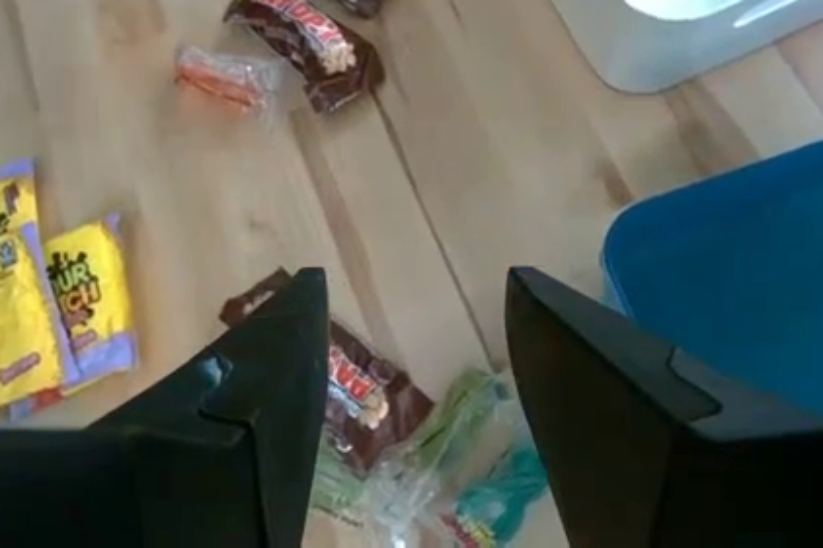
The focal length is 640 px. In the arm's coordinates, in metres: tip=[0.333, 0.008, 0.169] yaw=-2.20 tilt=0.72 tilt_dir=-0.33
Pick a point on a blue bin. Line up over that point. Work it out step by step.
Blue bin: pixel (808, 266)
Where the gripper would land: (501, 364)
Gap right in the picture ≈ 0.125 m
Gap up in the picture ≈ 0.036 m
Picture right, in the arm's axes = (cos(yaw), sin(yaw)) = (cos(-2.20), sin(-2.20)) = (-0.589, -0.808)
Picture up, in the arm's axes = (-sin(yaw), cos(yaw)) = (0.808, -0.589)
Move = gap right × picture right + gap up × picture up = 0.125 × (-0.589, -0.808) + 0.036 × (0.808, -0.589) = (-0.045, -0.122) m
New position = tip + move = (0.333, 0.008) + (-0.045, -0.122) = (0.288, -0.114) m
Distance to move = √((-0.045)² + (-0.122)²) = 0.130 m
Lined up before the move (within 0.02 m)? 0.130 ≥ 0.02, so no
